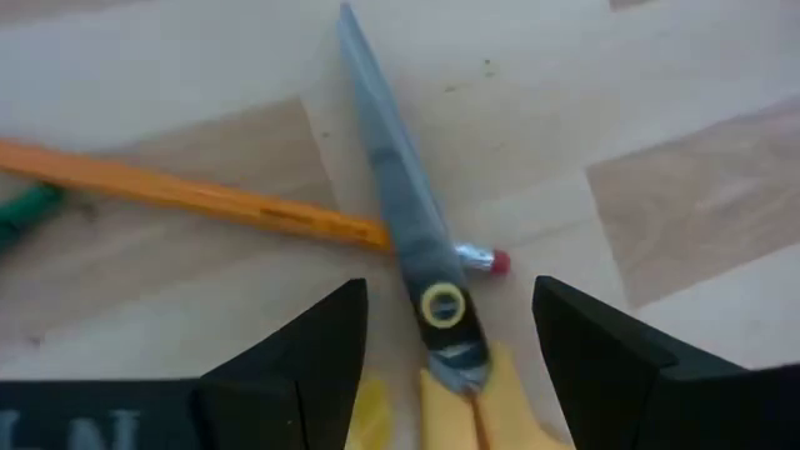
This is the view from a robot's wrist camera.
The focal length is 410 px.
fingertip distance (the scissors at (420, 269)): 1.2cm
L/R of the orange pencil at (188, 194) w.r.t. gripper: left
